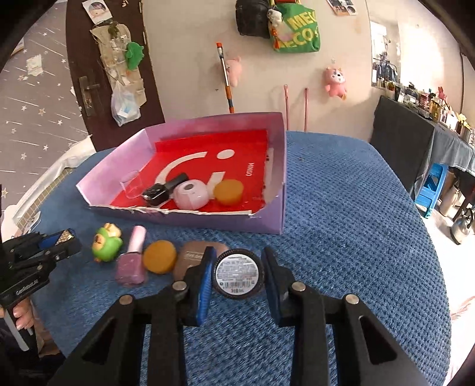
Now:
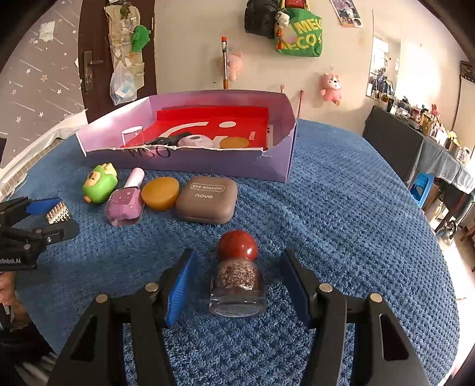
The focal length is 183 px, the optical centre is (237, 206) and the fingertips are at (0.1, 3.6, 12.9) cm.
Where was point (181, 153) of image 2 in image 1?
[173, 215]
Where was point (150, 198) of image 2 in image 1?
[151, 265]
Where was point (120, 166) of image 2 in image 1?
[123, 218]
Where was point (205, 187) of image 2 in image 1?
[197, 256]
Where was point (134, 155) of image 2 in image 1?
[132, 214]
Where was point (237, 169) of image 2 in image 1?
[229, 227]
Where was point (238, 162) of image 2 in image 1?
[228, 223]
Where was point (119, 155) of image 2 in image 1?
[119, 212]
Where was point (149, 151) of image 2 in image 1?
[145, 213]
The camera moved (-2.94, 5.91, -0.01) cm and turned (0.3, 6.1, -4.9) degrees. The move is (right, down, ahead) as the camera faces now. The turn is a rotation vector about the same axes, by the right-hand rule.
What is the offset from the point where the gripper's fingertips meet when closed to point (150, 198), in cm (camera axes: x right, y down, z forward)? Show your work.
Same point in image 1: (151, 265)
Lens distortion: too large to triangulate
Depth ~ 14.8 cm
Right of the camera ~ -7.8 cm
Down from the camera ~ -0.7 cm
From the fingertips = (right, down, depth) - fingertips = (-7.8, -0.7, 14.8) - (0.1, 3.6, 12.9) = (-7.9, -4.3, 1.9) cm
Between the fingers? no
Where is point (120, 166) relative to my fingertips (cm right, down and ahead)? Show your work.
Same point in image 1: (123, 218)
Lens distortion: too large to triangulate
Depth ~ 21.0 cm
Right of the camera ~ -16.3 cm
Down from the camera ~ -5.6 cm
From the fingertips = (right, down, depth) - fingertips = (-16.3, -5.6, 21.0) - (0.1, 3.6, 12.9) = (-16.4, -9.2, 8.1) cm
Between the fingers? no
